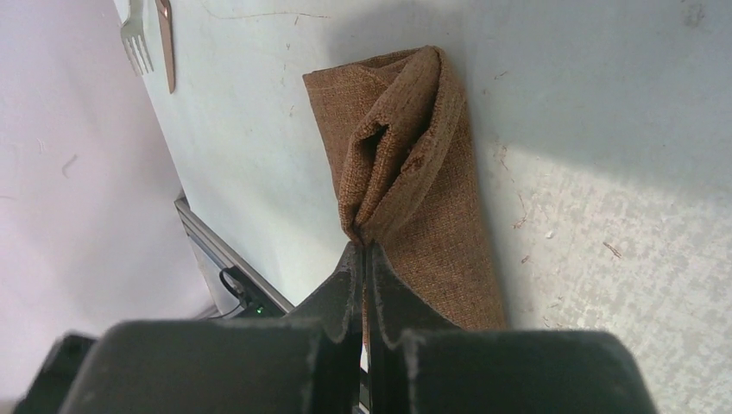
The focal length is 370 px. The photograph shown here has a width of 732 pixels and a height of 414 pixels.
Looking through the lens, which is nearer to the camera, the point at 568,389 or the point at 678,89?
the point at 568,389

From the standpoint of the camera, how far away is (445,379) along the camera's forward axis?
3.0 centimetres

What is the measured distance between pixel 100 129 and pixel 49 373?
44.3 cm

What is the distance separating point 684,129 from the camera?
0.349 ft

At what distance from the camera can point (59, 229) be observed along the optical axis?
554 mm

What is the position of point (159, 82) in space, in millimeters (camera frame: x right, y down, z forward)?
(-249, -148, 437)

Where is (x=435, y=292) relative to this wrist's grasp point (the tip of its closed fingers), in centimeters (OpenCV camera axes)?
(3.2, 2.2, 2.0)

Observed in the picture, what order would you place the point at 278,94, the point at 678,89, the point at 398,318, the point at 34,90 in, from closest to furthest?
the point at 398,318 < the point at 678,89 < the point at 278,94 < the point at 34,90

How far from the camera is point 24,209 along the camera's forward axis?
20.25 inches

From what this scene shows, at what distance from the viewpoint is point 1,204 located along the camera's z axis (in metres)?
0.494

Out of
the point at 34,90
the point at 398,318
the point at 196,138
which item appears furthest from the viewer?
the point at 34,90

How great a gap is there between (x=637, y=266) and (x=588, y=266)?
17mm

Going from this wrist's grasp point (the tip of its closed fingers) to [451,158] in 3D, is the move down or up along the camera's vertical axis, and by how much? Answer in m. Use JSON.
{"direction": "up", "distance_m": 0.037}

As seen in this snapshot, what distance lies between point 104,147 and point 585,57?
638mm

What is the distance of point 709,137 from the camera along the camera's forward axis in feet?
0.338

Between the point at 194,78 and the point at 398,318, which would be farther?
the point at 194,78

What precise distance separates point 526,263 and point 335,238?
0.155 meters

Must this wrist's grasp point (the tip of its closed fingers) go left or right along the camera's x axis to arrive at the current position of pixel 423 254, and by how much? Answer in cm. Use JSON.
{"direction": "right", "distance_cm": 2.5}

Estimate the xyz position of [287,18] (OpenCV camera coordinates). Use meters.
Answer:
(-0.047, -0.110, 0.215)

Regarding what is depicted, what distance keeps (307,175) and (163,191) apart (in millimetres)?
482

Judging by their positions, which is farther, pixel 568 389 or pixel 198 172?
pixel 198 172

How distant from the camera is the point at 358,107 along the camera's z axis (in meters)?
0.169

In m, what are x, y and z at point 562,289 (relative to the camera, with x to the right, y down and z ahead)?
(0.083, 0.035, 0.159)

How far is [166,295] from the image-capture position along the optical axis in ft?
2.393

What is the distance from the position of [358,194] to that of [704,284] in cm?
11.6

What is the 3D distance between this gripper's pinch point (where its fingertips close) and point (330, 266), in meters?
0.173

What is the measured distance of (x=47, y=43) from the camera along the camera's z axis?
1.516 ft
